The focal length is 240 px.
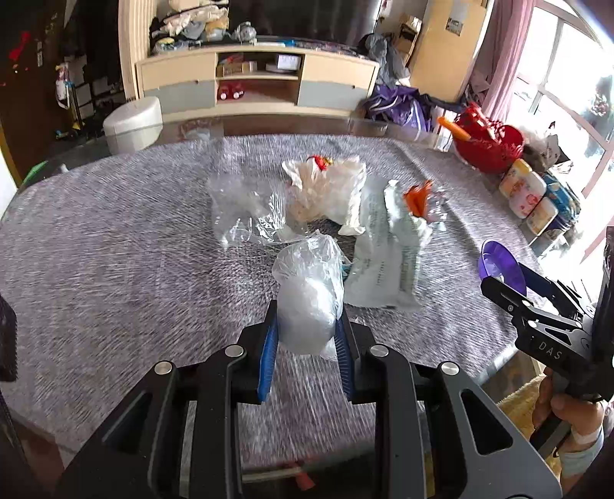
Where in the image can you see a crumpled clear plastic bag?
(307,303)

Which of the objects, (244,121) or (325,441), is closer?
(325,441)

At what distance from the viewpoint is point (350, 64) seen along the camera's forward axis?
1104 mm

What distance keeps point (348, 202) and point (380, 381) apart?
0.549ft

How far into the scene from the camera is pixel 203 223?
8.61 inches

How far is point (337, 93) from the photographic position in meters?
1.262

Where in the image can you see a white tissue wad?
[330,192]

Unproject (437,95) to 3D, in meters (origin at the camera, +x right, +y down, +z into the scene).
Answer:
(1.009, -1.181, 1.347)

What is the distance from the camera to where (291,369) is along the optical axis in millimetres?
151

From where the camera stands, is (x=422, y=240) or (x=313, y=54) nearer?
(x=422, y=240)

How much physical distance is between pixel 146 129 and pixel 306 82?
1.166 metres

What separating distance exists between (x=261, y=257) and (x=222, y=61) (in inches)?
56.27

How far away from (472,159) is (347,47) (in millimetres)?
1517

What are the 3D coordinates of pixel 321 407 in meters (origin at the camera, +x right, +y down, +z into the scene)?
(0.009, 0.110, 0.136)

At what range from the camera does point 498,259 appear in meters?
0.187

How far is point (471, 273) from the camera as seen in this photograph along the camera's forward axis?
23.5 centimetres

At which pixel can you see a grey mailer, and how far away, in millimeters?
(384,261), 204 millimeters

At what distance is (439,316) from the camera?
0.637ft

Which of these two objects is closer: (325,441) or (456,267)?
(325,441)

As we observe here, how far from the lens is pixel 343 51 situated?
113.5cm
